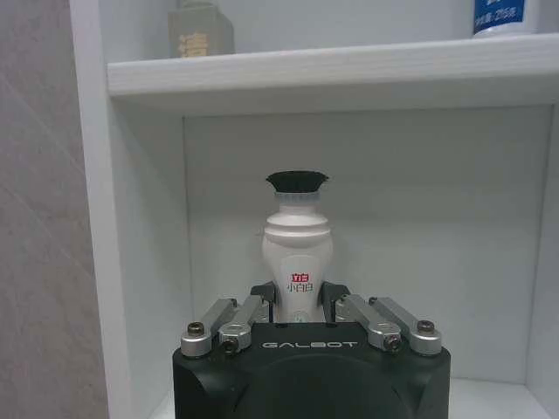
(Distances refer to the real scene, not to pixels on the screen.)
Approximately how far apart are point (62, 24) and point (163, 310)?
241 mm

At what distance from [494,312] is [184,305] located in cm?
21.7

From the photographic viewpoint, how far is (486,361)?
0.233m

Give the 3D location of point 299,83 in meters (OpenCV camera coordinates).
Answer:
(0.009, -0.062, 0.162)

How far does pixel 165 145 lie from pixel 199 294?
0.118 metres

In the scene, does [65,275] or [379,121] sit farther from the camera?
[65,275]

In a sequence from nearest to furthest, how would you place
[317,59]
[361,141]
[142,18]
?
[317,59], [142,18], [361,141]

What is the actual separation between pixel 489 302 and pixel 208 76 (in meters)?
0.225

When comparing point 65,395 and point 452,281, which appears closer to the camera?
point 452,281

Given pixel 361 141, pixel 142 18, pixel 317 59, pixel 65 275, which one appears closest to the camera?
pixel 317 59

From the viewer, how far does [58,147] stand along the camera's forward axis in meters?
0.289

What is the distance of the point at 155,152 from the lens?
0.214m

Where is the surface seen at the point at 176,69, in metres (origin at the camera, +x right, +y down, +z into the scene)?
(-0.051, -0.071, 0.169)

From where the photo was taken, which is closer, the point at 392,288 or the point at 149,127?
the point at 149,127

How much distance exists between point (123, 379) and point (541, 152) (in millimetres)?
285

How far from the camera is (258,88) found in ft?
0.549

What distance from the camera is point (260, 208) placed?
0.254 metres

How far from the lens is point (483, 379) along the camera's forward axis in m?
0.237

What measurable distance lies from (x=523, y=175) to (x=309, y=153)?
13.8 centimetres

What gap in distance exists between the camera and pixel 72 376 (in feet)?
1.052

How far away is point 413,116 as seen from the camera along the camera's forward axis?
0.732 ft

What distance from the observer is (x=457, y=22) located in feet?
0.709

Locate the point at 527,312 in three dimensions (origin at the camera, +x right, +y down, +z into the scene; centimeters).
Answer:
(16.4, 6.5, 22.6)
